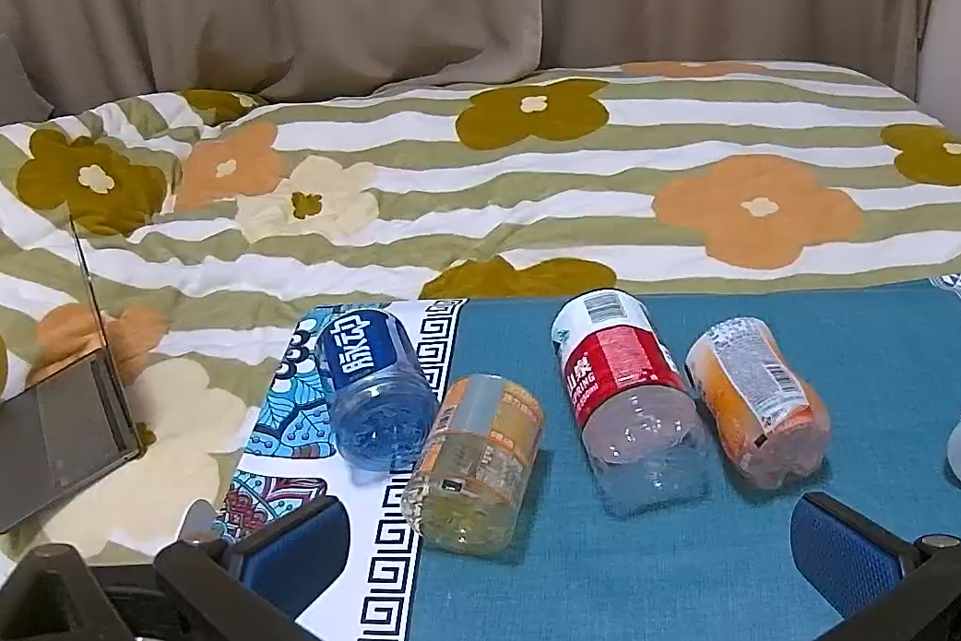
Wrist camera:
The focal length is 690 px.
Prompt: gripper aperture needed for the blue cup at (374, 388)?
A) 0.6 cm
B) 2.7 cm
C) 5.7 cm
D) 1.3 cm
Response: C

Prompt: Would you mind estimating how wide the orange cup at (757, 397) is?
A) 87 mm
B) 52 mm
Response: B

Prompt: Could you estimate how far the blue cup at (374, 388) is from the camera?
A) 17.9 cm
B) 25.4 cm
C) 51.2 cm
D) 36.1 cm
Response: D

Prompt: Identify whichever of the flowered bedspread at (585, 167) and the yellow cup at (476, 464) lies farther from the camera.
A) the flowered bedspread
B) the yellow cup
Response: A

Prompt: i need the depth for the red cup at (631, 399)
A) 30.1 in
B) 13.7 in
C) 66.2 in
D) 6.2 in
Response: B

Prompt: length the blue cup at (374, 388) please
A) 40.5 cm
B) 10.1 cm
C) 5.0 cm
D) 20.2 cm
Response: B

